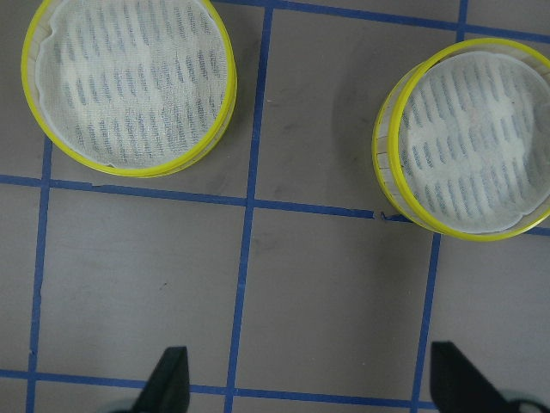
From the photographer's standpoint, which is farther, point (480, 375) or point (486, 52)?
point (486, 52)

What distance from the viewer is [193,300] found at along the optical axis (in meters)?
0.488

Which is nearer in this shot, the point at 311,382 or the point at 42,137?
the point at 42,137

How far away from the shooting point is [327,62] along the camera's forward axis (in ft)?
1.568

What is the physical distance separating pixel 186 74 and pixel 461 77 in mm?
318

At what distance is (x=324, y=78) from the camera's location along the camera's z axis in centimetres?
47.9

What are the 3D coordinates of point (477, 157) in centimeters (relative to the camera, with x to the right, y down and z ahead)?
(23.6, -5.6, 47.5)

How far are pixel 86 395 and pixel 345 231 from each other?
1.247 feet

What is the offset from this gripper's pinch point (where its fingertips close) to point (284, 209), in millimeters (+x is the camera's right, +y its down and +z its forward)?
(-6, -53, 327)

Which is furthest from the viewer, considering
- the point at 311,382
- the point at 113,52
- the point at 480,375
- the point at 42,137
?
the point at 311,382

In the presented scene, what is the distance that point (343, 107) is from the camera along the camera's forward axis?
19.04 inches

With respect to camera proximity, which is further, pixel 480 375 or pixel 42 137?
pixel 42 137

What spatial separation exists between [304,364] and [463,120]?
1.168ft

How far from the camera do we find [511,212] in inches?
18.62

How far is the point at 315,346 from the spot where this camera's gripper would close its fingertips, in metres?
0.361

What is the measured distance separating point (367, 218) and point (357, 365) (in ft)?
0.611

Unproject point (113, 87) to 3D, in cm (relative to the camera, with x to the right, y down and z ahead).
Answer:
(-18.2, -12.7, 43.4)

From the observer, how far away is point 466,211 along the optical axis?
478 millimetres

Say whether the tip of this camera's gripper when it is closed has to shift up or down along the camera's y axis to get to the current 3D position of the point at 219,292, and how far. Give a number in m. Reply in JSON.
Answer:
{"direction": "down", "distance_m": 0.049}

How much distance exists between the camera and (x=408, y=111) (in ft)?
1.529

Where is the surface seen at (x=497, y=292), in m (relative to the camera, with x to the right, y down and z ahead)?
(0.278, 0.114, 0.508)

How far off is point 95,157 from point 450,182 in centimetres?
40.3

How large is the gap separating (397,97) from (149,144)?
27.9 cm

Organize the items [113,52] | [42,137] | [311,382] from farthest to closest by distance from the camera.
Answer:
[311,382] > [42,137] > [113,52]

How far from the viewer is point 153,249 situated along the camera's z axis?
482 mm

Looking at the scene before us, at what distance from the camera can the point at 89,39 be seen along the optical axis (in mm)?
429

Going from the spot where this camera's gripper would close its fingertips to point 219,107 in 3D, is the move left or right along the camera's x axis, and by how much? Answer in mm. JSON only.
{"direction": "left", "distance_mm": 78}
